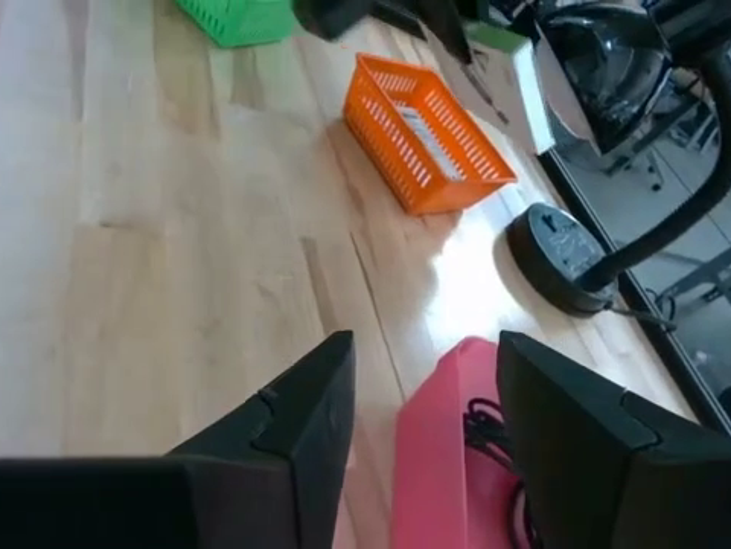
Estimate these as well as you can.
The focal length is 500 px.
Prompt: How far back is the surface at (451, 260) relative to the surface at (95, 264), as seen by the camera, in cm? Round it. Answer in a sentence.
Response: Taking the surface at (95, 264) as the reference, the surface at (451, 260) is farther away by 17 centimetres.

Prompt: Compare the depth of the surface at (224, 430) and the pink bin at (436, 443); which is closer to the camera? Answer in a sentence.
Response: Checking the surface at (224, 430) against the pink bin at (436, 443), the one with less depth is the surface at (224, 430).

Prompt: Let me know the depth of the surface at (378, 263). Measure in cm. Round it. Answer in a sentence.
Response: Seen from the camera, the surface at (378, 263) lies at a depth of 37 centimetres.

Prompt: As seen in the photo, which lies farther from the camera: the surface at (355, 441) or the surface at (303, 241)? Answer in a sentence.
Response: Depth comparison of the surface at (355, 441) and the surface at (303, 241): the farther is the surface at (303, 241).

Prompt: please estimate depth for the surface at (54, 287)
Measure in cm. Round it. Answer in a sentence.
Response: The camera is separated from the surface at (54, 287) by 24 centimetres.

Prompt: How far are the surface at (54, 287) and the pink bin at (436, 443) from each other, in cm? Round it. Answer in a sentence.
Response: A straight line from the surface at (54, 287) to the pink bin at (436, 443) would be 20 centimetres long.

